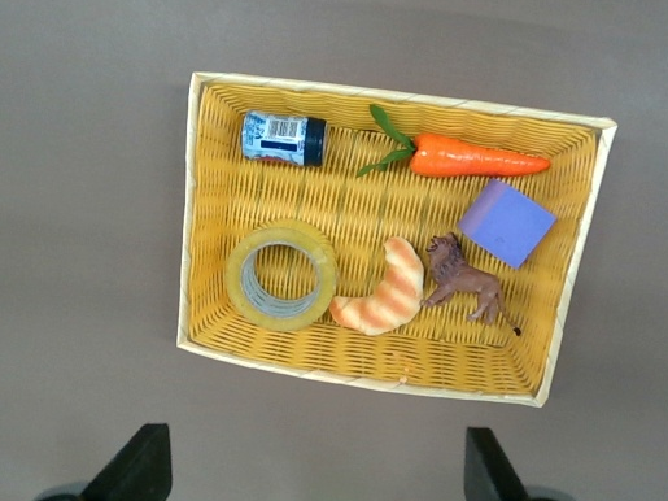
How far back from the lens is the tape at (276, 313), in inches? 20.8 in.
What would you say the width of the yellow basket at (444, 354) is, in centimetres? 38.1 cm.
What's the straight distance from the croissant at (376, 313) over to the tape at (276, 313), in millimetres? 105 mm.
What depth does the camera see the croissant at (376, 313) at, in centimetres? 52.9 cm.
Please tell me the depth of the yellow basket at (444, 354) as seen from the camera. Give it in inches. 21.7 in.
